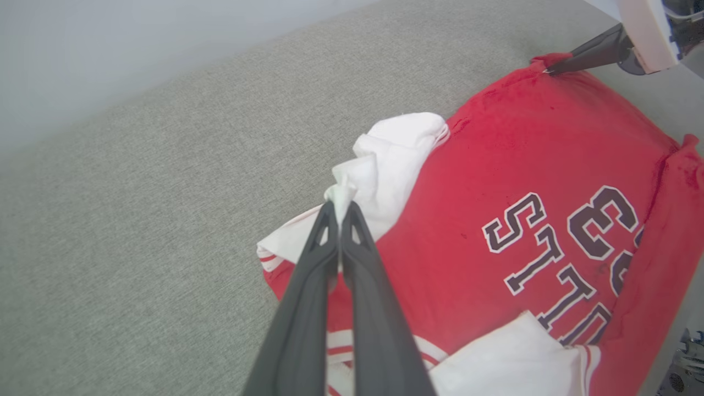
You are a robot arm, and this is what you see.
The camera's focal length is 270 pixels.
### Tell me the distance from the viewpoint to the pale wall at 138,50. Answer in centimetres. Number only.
39.2

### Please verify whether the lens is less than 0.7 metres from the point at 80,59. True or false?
true

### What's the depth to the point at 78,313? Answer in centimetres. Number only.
16.9

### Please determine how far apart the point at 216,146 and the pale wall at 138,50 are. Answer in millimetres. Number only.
305

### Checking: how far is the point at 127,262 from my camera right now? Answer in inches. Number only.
7.3

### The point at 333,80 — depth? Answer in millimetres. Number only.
288

